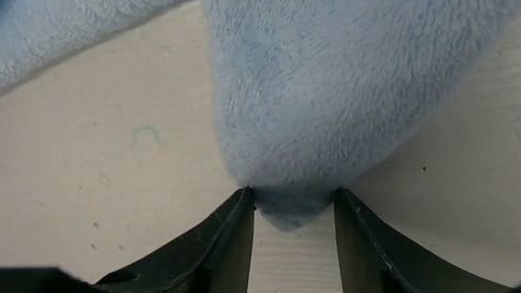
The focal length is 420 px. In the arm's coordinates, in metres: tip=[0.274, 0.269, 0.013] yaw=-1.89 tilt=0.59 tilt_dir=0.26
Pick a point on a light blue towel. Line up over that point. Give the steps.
Light blue towel: at (356, 0)
Where the gripper would land: (294, 200)
Error right in the picture ≈ 0.018 m
Error up in the picture ≈ 0.067 m
Picture right, in the arm's axes = (cos(yaw), sin(yaw)) = (cos(-1.89), sin(-1.89)) = (-0.314, -0.949)
Picture up, in the arm's axes = (-sin(yaw), cos(yaw)) = (0.949, -0.314)
Move = error right × picture right + error up × picture up = 0.018 × (-0.314, -0.949) + 0.067 × (0.949, -0.314) = (0.058, -0.038) m
Goal = tip + move = (0.274, 0.269) + (0.058, -0.038) = (0.332, 0.231) m
Distance to move = √(0.058² + (-0.038)²) = 0.069 m
Lined up before moving (within 0.02 m)? 0.069 ≥ 0.02, so no
